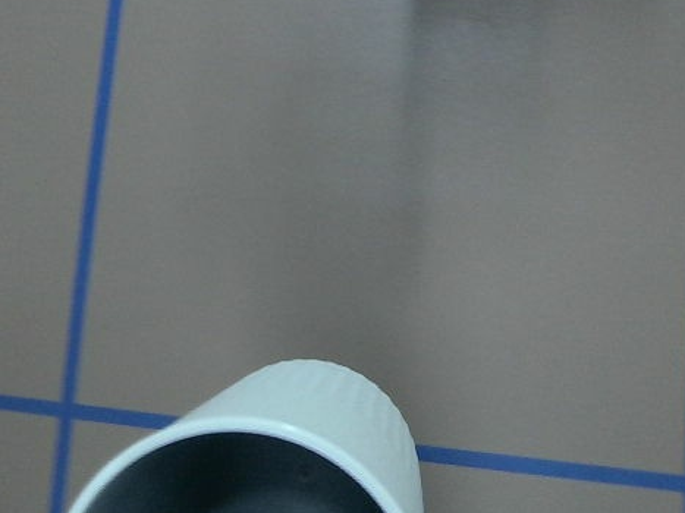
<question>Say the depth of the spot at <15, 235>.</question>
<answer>47.1 cm</answer>
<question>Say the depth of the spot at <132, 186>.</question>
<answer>46.1 cm</answer>
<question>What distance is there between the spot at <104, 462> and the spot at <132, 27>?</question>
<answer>29.4 cm</answer>
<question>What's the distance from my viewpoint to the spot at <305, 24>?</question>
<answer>44.9 cm</answer>
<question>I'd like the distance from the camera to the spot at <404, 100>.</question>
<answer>43.9 cm</answer>
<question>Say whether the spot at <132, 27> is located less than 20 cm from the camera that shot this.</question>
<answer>nope</answer>
